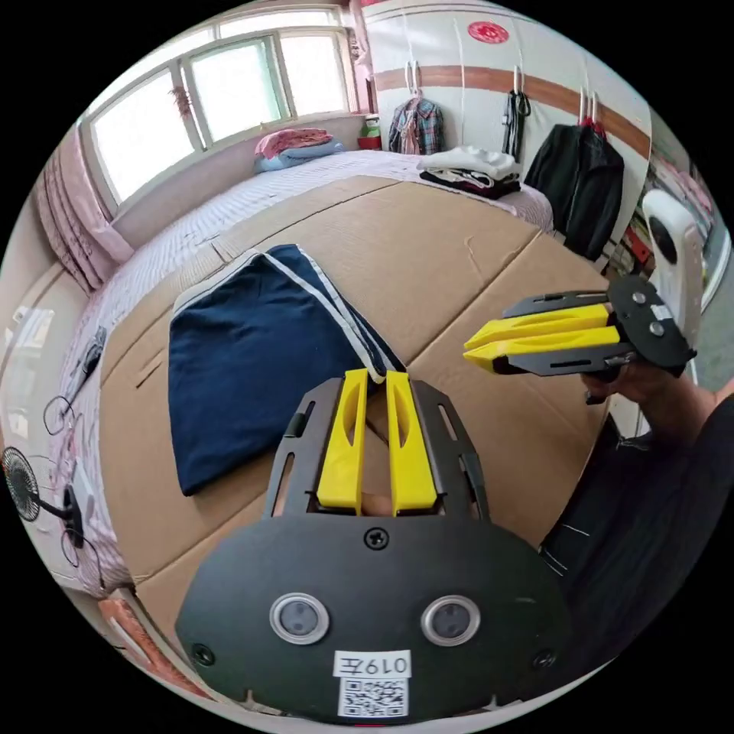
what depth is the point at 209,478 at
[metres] ~0.194m
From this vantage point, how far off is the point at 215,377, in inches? ~10.3in
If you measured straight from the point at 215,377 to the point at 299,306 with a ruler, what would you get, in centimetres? ~16.0cm
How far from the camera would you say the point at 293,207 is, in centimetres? ~57.1cm
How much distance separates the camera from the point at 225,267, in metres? ~0.412m
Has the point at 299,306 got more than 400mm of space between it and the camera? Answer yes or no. No
